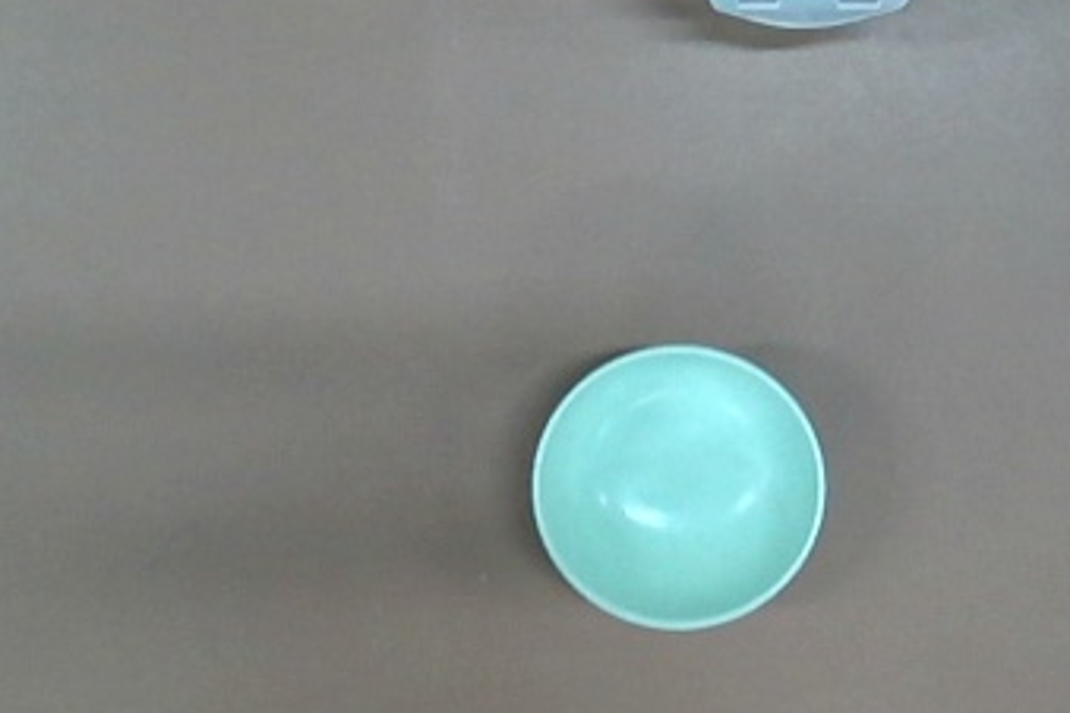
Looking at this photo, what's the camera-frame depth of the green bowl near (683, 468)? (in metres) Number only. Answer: 0.587
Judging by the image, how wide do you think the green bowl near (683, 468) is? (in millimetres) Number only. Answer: 135
